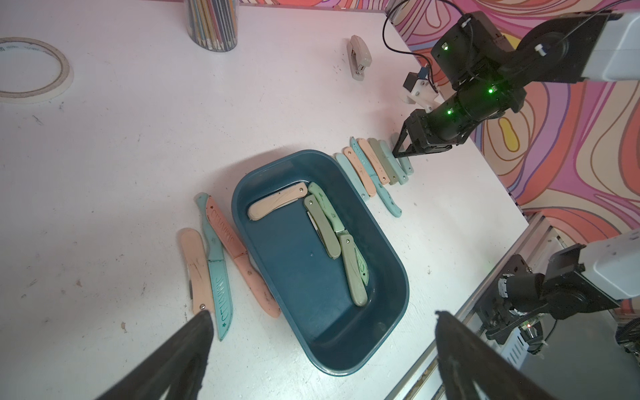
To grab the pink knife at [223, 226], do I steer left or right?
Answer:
Left.
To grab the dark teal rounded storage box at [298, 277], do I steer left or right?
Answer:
Left.
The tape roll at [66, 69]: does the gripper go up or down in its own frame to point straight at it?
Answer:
Up.
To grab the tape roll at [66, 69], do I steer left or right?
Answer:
Left.
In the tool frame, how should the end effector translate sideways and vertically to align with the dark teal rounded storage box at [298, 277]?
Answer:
3.0cm left, 14.2cm down.
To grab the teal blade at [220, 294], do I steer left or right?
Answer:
Left.
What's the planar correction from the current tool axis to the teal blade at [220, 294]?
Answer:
11.7cm left, 12.8cm down.
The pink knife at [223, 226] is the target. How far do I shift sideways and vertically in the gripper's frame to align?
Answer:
12.4cm left, 7.4cm down.
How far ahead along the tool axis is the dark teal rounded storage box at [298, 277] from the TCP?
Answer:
16.4cm.
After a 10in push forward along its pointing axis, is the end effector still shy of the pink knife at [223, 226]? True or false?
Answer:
False.
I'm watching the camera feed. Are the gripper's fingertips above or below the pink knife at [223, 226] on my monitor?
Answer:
Below.
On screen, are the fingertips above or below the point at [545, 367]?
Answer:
Above.
